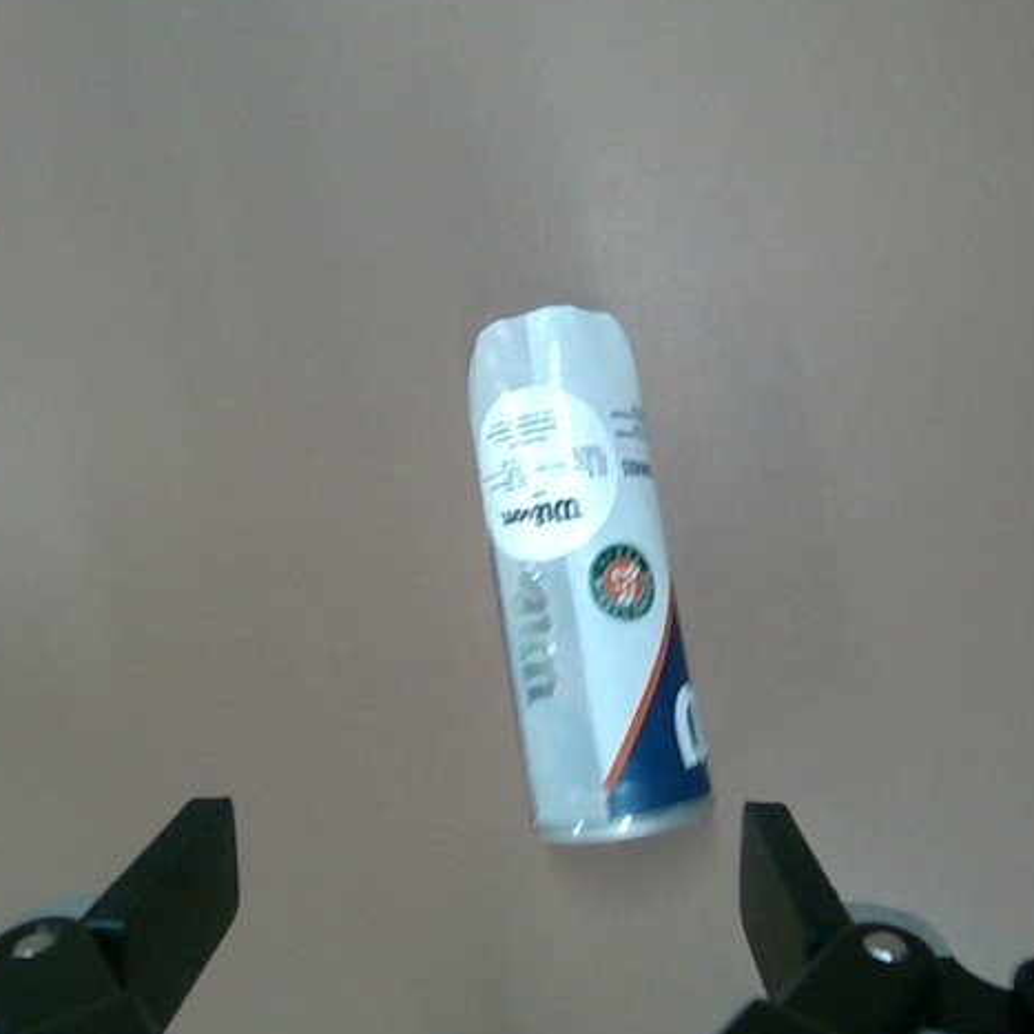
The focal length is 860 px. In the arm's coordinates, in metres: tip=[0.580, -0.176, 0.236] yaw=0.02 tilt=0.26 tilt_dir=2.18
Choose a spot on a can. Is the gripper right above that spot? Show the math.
Can: pixel (607, 700)
Spot straight below the gripper: (582, 743)
Gap right in the image ≈ 0.010 m
Gap up in the image ≈ 0.016 m
Image right, in the arm's axes = (cos(yaw), sin(yaw)) = (cos(0.02), sin(0.02)) = (1.000, 0.020)
Image up, in the arm's axes = (-sin(yaw), cos(yaw)) = (-0.020, 1.000)
Move = gap right * image right + gap up * image up = 0.010 * (1.000, 0.020) + 0.016 * (-0.020, 1.000) = (0.010, 0.016) m
Target = tip + move = (0.580, -0.176) + (0.010, 0.016) = (0.590, -0.160) m
Distance to move = sqrt(0.010^2 + 0.016^2) = 0.019 m
Lined up (within 0.02 m)? 0.019 < 0.02, so yes
